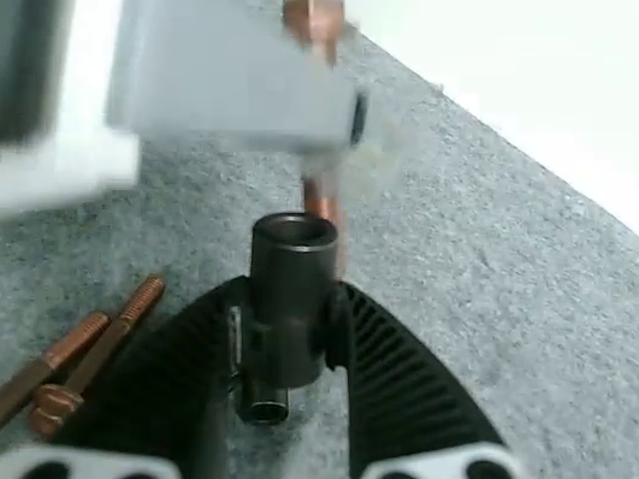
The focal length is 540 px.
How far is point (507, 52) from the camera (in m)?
0.458
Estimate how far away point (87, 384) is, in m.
0.186
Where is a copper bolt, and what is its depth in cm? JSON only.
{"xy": [57, 401], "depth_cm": 17.4}
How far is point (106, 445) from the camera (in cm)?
7.6
